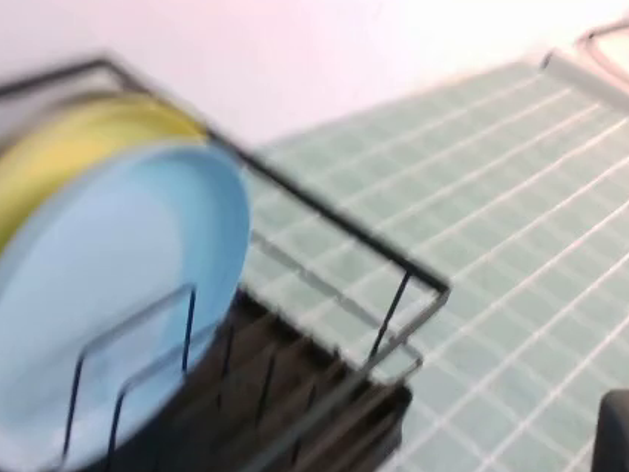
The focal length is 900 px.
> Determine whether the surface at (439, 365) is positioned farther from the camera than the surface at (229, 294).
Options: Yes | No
Yes
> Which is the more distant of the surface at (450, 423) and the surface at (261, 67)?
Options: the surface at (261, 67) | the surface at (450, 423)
the surface at (261, 67)
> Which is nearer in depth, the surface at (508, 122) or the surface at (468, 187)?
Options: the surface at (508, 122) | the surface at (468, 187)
the surface at (468, 187)
